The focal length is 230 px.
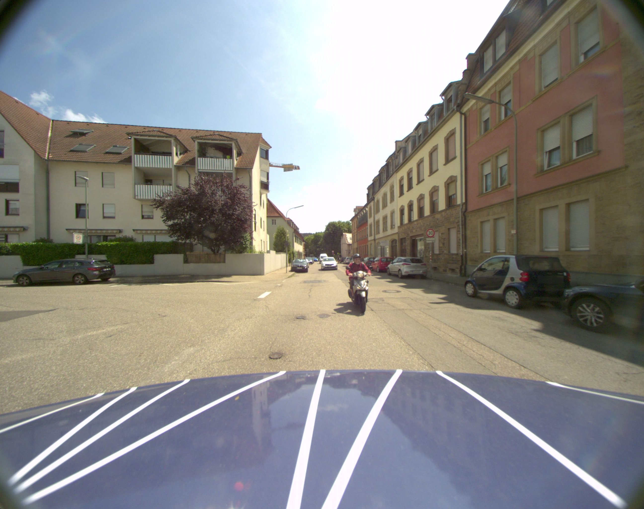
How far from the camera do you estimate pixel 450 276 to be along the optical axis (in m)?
15.4

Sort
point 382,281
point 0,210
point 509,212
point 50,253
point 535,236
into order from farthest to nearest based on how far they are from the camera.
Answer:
point 0,210, point 50,253, point 382,281, point 509,212, point 535,236

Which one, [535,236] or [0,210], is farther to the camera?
[0,210]

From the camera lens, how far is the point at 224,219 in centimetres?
1742

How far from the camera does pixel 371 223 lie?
39149 millimetres

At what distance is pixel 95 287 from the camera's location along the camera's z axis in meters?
12.6

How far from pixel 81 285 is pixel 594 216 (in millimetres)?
23538

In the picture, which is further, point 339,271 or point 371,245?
point 371,245

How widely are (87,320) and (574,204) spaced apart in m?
16.3

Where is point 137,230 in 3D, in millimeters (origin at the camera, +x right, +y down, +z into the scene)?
(-16161, -2332, 19711)

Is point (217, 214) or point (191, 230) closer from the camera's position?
point (191, 230)

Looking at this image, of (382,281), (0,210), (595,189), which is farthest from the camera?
(0,210)

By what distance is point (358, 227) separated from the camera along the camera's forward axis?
52266mm

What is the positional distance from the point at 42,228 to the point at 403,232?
3238 cm

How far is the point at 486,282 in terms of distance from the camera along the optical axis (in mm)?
7352

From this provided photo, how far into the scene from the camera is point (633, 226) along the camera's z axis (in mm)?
6821

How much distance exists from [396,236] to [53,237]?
32.4 m

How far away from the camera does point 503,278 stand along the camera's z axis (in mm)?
6725

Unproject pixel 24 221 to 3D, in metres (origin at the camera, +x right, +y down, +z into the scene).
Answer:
(-23.45, -2.76, 17.75)

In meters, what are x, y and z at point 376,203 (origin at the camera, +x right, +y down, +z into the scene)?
(8.62, -8.67, 36.41)

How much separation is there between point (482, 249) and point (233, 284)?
583 inches

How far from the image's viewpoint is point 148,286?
12.9 metres

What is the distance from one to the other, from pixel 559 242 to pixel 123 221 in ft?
94.7
